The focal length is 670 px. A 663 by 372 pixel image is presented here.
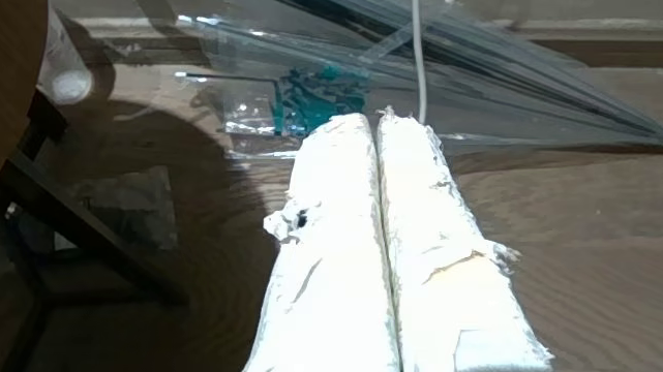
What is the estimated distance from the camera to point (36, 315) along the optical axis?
28.56 inches

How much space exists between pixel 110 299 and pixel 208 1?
0.352m

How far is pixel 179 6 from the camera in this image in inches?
30.41

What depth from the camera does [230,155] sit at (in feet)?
2.650

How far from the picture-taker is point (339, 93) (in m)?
0.765

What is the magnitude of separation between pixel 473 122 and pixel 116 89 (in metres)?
0.451

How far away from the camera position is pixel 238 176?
31.37 inches

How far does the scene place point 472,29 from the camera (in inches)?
26.74

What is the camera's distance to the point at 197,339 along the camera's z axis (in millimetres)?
727

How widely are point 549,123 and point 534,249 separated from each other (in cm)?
14.2

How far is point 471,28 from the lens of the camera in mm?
678

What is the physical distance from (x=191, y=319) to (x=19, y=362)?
189 millimetres

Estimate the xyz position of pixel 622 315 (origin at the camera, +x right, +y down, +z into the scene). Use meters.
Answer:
(0.310, 0.139, 0.720)

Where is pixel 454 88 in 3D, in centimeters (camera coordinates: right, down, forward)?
(13.1, -10.5, 72.0)

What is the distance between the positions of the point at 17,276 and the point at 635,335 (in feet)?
2.253

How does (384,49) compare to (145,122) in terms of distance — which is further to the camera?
(145,122)

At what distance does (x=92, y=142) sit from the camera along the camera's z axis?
2.709 ft

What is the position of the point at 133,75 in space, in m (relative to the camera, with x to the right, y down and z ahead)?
(-0.258, -0.143, 0.857)

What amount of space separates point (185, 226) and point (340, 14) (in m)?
0.304
